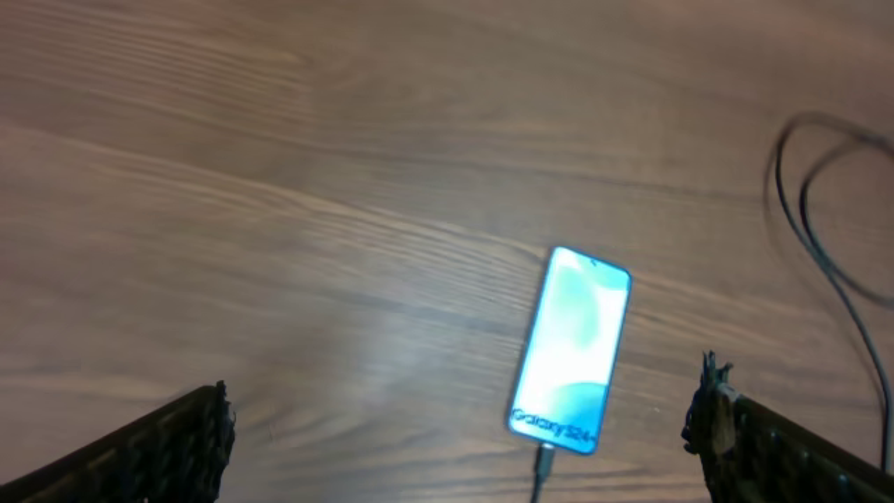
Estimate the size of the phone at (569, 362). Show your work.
Actual span ≈ 15.4 cm
Edges: (548, 442), (597, 260)
Apparent span = sqrt((597 - 548)^2 + (442 - 260)^2) = 188 px
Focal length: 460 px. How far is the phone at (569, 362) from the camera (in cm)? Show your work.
Distance = focal length * actual span / apparent span = 460 * 15.4 / 188 = 37.7 cm
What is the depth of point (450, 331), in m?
0.362
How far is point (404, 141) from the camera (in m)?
0.392
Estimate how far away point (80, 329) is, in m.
0.311
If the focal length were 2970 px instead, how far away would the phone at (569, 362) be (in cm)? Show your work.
Distance = focal length * actual span / apparent span = 2970 * 15.4 / 188 = 243.3 cm
